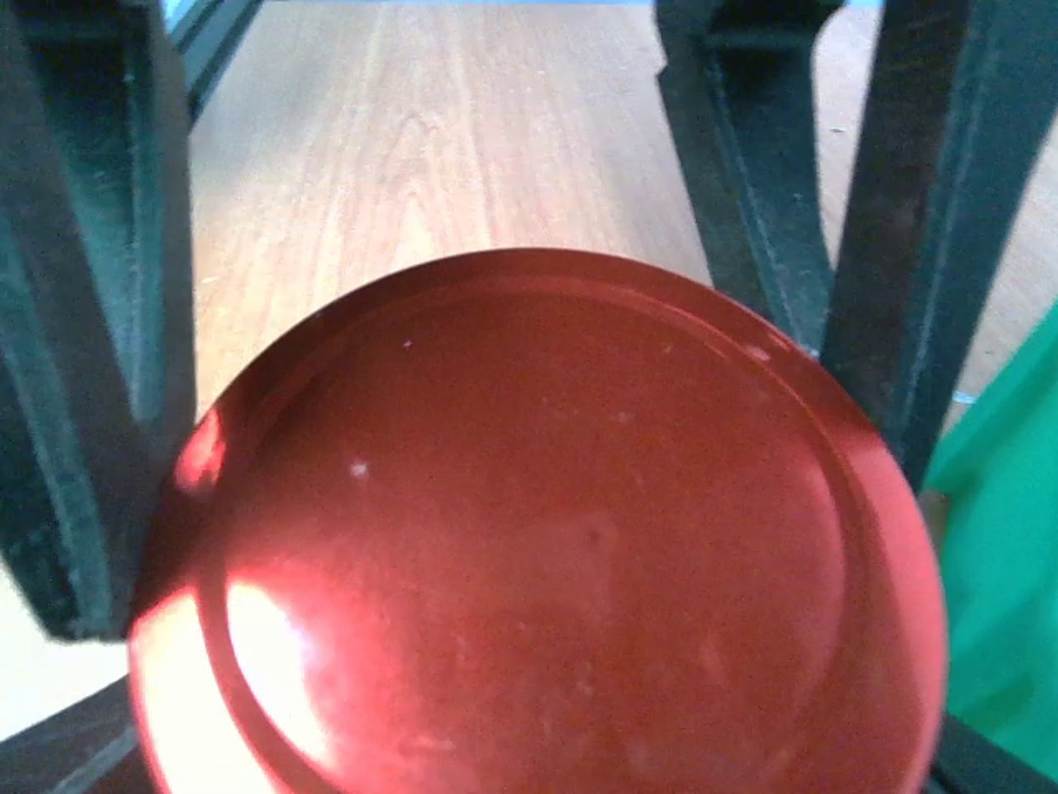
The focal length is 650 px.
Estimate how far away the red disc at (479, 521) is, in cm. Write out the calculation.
Real size ≈ 6.2 cm
Endpoints: (156, 521), (921, 521)
Size in the image = 921 − 156 = 765 px
Depth = focal length × real size ÷ size in the image = 650 × 6.2 ÷ 765 = 5.3 cm
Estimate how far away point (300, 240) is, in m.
0.28
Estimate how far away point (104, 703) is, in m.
0.06
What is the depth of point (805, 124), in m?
0.08
